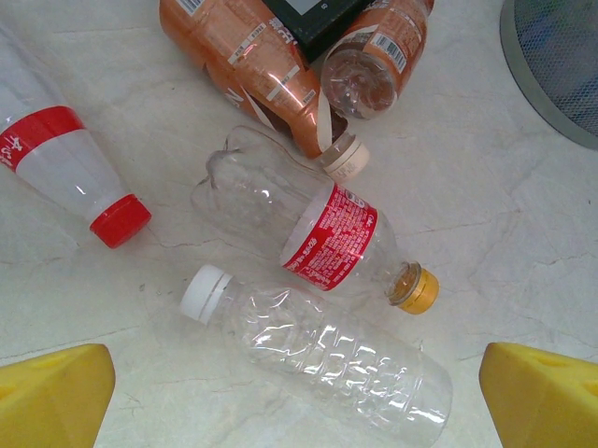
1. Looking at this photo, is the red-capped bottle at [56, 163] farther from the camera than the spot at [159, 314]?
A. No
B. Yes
A
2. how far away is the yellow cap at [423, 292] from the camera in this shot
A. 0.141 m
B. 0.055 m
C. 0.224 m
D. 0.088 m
C
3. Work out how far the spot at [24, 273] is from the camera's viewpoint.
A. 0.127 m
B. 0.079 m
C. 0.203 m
C
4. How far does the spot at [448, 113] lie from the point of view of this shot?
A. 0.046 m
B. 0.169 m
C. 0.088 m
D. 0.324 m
D
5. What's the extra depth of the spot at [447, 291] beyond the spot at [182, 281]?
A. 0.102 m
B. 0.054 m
B
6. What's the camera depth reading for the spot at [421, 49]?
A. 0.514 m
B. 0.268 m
B
